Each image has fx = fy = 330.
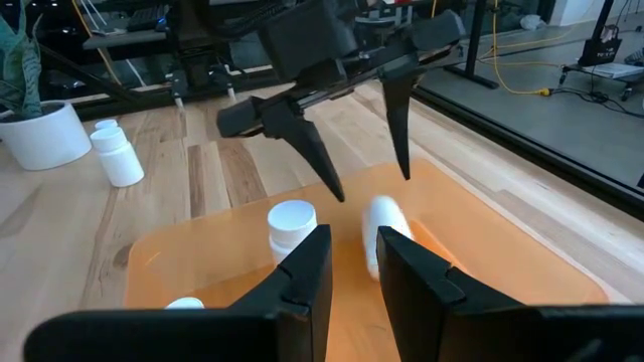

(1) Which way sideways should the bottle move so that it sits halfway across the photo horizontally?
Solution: Right
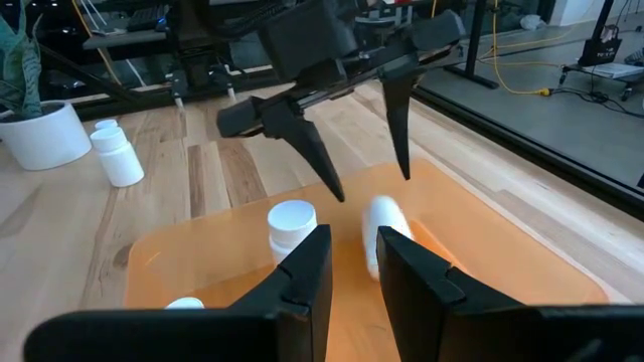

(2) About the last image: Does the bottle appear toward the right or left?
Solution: Left
